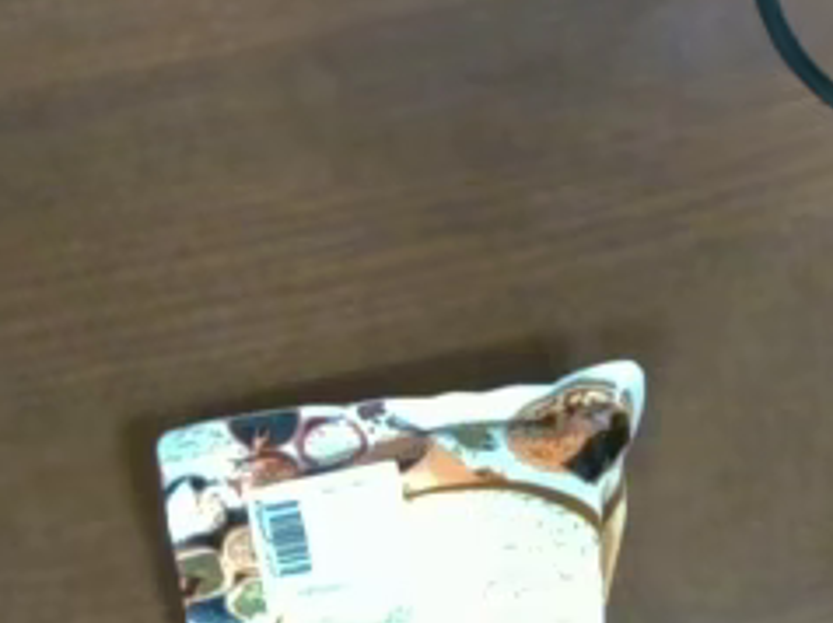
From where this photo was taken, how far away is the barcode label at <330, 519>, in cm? I'd say 35.7 centimetres.
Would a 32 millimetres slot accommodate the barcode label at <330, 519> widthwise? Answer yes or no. No
